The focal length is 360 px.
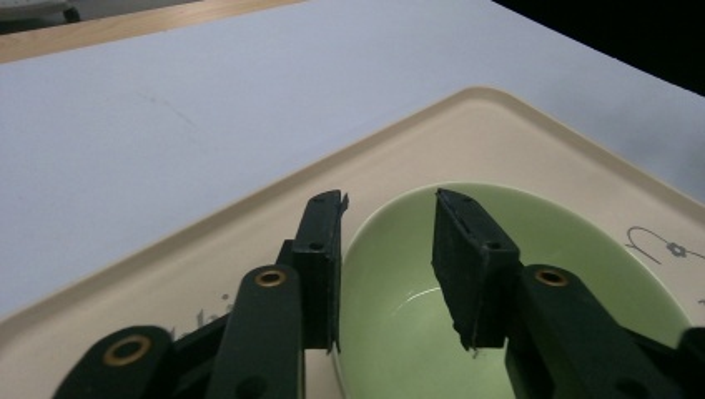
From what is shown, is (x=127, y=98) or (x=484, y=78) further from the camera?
(x=484, y=78)

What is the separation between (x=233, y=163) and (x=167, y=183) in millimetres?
41

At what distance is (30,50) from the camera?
0.305 m

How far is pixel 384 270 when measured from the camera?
162mm

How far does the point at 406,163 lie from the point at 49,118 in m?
0.240

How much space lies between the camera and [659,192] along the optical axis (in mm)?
248

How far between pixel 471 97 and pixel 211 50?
0.229m

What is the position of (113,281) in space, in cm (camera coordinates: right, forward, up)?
(-10.9, 16.4, -3.8)

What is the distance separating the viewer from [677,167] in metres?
0.282

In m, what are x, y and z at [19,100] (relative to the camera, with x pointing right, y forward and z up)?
(-0.226, 0.244, 0.067)

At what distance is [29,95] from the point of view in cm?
24.8

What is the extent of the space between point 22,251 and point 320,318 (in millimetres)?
182

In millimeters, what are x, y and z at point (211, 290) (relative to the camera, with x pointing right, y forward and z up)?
(-67, 172, -44)

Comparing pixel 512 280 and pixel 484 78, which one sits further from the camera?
pixel 484 78

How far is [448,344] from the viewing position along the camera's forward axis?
168 millimetres

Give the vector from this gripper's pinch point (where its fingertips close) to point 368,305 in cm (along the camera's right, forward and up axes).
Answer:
(-0.3, 4.8, -4.1)

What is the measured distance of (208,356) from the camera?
2.58 inches

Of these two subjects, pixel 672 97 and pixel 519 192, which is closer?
pixel 519 192

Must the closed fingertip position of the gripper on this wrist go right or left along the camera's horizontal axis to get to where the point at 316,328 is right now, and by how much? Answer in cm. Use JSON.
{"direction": "left", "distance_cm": 1.8}

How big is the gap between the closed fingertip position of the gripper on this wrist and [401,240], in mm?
51

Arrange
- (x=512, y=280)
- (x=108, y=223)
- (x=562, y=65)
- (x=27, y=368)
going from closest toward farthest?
(x=512, y=280) < (x=27, y=368) < (x=108, y=223) < (x=562, y=65)

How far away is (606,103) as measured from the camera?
335mm

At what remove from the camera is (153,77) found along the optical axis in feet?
0.917

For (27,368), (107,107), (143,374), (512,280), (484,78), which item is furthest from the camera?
(484,78)

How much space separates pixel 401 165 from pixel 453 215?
0.158 meters

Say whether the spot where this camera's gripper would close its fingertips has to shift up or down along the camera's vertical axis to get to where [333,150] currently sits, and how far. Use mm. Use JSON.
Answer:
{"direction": "up", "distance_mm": 40}
